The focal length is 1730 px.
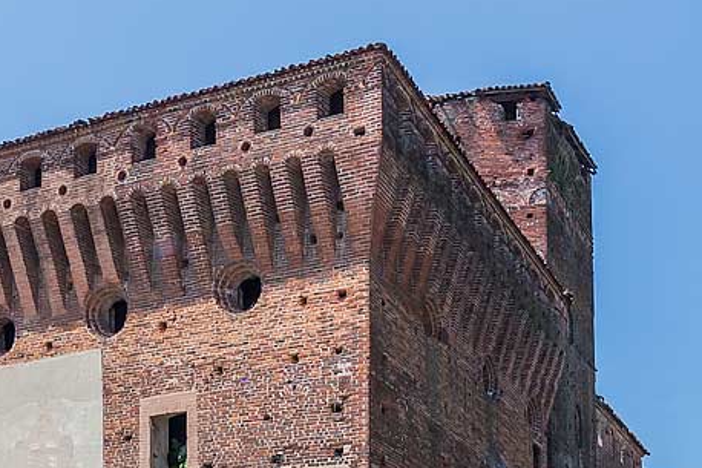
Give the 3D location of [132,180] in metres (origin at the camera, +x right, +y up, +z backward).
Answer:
(-3.53, 0.88, -27.90)

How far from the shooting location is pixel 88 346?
92.8ft

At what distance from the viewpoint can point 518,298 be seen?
107 ft

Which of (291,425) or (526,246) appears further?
(526,246)

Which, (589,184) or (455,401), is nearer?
(455,401)

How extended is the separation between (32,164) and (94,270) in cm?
217

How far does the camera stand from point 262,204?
88.3 feet

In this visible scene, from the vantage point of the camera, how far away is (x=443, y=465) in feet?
94.5

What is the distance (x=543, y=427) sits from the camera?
3500cm

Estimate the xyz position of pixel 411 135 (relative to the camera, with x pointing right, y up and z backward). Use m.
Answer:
(0.94, 1.53, -27.59)

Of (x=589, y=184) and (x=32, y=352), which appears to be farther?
(x=589, y=184)

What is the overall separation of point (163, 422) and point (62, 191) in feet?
13.9

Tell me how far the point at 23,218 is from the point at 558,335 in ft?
39.4

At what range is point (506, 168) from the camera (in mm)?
37747

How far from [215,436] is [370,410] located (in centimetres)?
261

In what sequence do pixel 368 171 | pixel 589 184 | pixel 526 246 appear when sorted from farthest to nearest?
pixel 589 184 > pixel 526 246 > pixel 368 171

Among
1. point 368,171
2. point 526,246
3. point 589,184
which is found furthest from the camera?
point 589,184

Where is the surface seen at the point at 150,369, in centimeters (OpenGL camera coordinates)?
(-322, -217, -2772)

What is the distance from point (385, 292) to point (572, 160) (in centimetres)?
1420

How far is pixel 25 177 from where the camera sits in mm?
28946

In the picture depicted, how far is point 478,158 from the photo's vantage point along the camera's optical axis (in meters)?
38.0

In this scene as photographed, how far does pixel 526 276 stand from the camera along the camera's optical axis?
33384 millimetres

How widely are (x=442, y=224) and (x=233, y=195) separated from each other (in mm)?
3584
